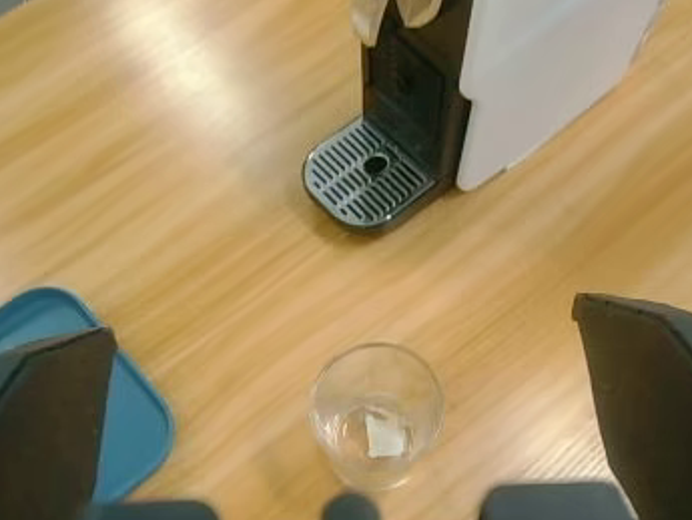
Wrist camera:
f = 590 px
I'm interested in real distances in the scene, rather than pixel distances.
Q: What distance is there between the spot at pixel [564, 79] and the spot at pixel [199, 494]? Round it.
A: 0.37 m
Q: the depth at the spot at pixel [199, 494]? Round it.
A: 0.36 m
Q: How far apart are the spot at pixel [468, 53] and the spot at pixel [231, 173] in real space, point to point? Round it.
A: 0.22 m
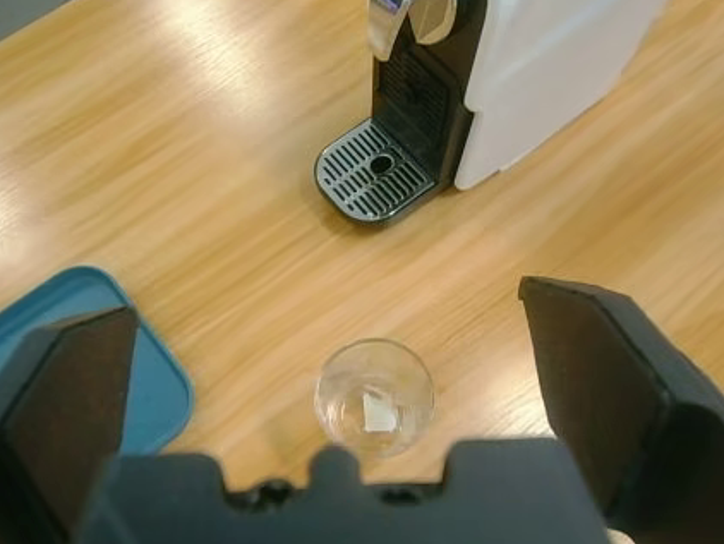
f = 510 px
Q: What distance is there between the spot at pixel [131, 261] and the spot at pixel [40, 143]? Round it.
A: 0.16 m
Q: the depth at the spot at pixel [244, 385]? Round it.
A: 0.38 m
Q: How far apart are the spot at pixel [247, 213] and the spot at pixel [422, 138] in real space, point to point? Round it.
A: 0.16 m
